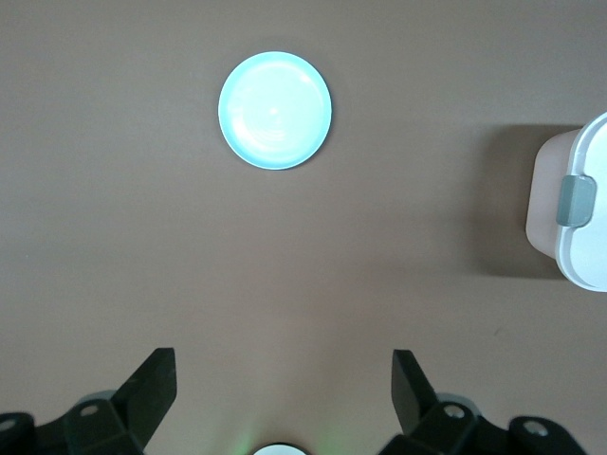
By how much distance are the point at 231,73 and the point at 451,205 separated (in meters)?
0.424

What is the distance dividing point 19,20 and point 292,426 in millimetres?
868

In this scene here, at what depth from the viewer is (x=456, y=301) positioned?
0.653m

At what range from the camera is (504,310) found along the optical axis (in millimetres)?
650

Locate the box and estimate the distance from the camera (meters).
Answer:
(579,213), 0.461 meters

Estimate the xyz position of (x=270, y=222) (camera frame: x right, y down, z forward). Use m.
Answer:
(-0.063, -0.016, 0.647)

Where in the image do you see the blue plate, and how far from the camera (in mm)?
[275,110], 605 mm

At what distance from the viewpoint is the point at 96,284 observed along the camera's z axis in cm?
68.8

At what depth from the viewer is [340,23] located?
58.2 cm

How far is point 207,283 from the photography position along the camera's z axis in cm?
67.5

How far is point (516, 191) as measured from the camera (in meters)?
0.611

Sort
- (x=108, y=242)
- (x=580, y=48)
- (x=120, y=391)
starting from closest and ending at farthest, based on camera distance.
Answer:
(x=120, y=391), (x=580, y=48), (x=108, y=242)

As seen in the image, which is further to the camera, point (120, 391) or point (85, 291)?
point (85, 291)

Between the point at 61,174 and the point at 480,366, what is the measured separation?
0.838 metres

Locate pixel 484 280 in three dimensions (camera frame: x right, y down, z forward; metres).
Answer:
(0.312, 0.085, 0.642)

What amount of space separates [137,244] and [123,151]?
16.7 cm

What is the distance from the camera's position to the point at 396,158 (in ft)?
2.014

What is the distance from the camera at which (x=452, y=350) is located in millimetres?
670

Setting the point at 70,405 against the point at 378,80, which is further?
the point at 70,405
